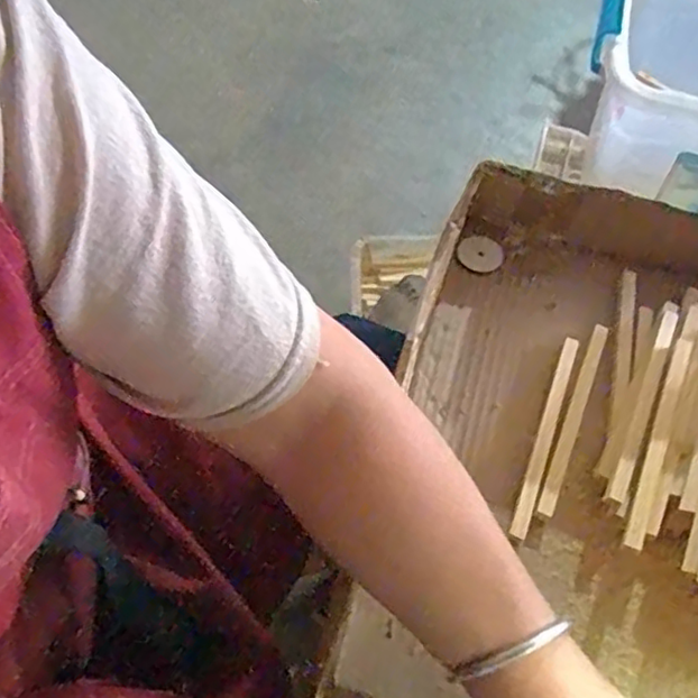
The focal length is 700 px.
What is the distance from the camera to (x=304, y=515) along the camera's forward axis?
35.8cm

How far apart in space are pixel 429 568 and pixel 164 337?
0.17 meters

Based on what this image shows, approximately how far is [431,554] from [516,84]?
146.9 centimetres

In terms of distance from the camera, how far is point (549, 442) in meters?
0.49

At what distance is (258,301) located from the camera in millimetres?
303

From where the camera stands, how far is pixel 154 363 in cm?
29.1

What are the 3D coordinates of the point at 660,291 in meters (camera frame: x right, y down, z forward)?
(0.248, -0.046, 0.560)

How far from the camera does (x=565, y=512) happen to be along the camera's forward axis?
467mm

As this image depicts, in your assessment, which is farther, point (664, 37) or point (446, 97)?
point (446, 97)

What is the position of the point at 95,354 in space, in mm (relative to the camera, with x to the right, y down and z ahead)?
(-105, 2, 291)

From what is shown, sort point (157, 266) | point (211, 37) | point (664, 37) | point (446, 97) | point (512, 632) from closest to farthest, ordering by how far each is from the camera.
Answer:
point (157, 266) < point (512, 632) < point (664, 37) < point (446, 97) < point (211, 37)

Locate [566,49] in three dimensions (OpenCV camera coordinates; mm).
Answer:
(517, -712, 1675)

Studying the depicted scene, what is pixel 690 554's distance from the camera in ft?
1.36

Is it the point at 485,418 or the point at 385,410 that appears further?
the point at 485,418

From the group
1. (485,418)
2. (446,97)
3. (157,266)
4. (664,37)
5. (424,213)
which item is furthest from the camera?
(446,97)

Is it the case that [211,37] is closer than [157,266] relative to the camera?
No

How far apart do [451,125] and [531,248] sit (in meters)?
1.07

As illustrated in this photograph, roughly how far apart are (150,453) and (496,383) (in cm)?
26.3

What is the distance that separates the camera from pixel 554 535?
0.46m

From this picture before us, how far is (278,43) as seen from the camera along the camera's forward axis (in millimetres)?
1733

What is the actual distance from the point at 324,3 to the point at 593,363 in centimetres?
157.0

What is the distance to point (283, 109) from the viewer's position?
1.61m

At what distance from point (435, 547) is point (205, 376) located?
0.14 metres
